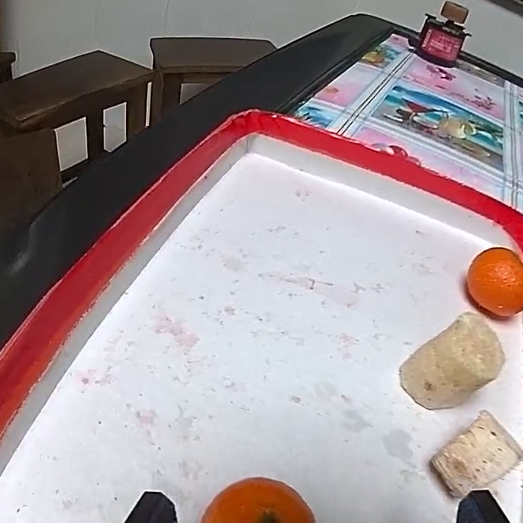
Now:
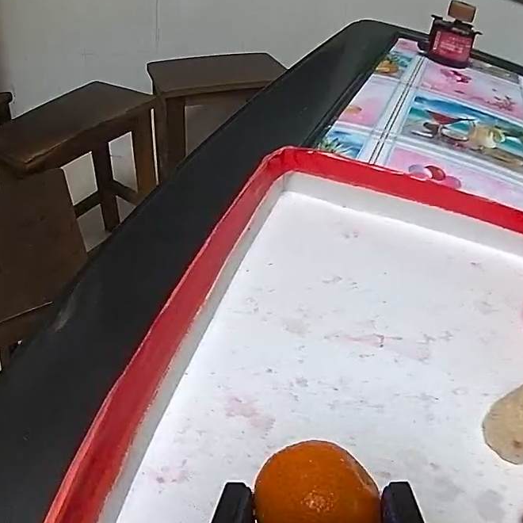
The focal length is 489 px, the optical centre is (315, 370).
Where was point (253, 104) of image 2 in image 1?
[235, 76]
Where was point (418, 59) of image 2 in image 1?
[407, 54]
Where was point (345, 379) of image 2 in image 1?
[271, 313]
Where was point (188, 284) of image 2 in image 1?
[138, 212]
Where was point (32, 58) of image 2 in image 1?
[40, 22]
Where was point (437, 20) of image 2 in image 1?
[430, 19]
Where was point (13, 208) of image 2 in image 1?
[2, 162]
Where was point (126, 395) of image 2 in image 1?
[64, 296]
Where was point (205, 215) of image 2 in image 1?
[170, 165]
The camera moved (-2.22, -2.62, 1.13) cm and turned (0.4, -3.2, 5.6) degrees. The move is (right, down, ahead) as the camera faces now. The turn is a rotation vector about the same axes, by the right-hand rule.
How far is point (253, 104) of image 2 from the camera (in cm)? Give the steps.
In image 1: (235, 76)
Lens distortion: too large to triangulate
Depth by eye ≈ 36.5 cm
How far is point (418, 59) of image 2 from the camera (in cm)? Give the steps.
In image 1: (407, 54)
Lens distortion: too large to triangulate
Depth by eye ≈ 52.5 cm
